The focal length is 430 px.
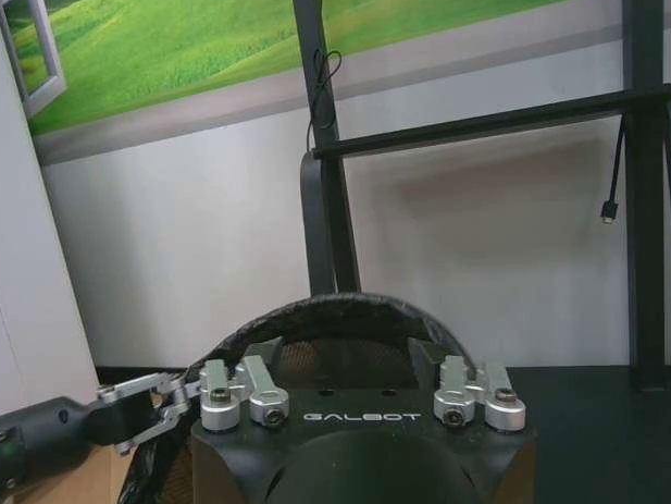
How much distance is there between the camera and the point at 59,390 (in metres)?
0.889

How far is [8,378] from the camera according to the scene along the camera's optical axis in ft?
2.588

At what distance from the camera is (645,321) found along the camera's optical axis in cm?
73.9

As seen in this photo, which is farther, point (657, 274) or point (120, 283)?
point (120, 283)

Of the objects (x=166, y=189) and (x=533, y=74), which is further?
(x=166, y=189)

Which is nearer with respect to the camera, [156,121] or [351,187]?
[351,187]

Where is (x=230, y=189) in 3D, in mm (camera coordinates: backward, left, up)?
(-1045, 261, 152)

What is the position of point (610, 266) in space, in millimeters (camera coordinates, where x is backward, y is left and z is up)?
(-838, -537, -28)

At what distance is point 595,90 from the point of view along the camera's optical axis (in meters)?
0.781

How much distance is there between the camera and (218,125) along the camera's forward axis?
3.327 feet

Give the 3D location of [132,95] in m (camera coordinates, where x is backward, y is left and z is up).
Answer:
(-1.062, 0.515, 0.397)

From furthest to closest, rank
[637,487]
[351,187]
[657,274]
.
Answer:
[351,187]
[657,274]
[637,487]

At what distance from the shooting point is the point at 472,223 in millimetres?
895

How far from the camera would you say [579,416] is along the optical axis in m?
0.715

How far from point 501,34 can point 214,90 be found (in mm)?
628

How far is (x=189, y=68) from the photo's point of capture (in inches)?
39.43

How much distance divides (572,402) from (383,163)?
57.8 centimetres

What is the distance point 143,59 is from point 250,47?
295mm

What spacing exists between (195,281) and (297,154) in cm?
45.2

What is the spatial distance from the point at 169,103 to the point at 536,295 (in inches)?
37.64

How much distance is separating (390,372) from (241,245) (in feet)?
2.637

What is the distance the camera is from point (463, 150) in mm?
868

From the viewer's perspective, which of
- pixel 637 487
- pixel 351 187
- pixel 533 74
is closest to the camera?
pixel 637 487
